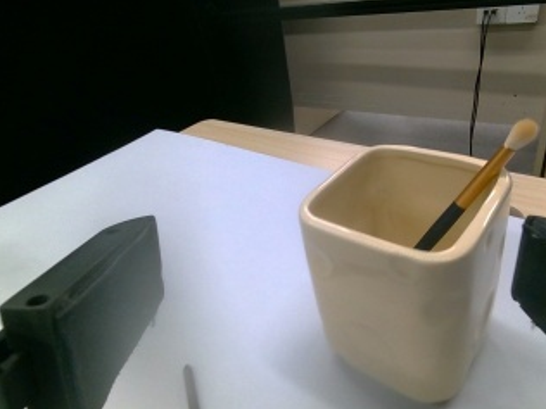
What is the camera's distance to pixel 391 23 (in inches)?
52.03

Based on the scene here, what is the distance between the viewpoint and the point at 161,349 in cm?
26.8

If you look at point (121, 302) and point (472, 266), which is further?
point (472, 266)

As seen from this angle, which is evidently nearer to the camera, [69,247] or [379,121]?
[69,247]

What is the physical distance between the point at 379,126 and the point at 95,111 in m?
1.31

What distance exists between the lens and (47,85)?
0.85 m

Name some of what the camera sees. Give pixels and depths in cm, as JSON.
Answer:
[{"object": "orange-handled brush", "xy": [476, 190], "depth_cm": 17.2}]

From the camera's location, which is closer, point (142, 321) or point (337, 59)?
point (142, 321)

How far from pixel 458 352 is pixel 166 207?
34.1cm

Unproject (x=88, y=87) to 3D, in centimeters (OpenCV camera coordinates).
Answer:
(-43.0, -27.6, 91.2)

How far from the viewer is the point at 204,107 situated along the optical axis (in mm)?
1173

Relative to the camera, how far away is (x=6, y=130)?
81.7cm

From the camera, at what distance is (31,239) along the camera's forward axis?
440 mm

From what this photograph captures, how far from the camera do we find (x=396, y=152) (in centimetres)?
20.7

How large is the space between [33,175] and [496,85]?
1.36 m

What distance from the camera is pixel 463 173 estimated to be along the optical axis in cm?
18.6

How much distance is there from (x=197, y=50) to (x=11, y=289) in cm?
91.5

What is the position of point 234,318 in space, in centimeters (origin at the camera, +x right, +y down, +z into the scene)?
(-2.8, 8.3, 27.6)
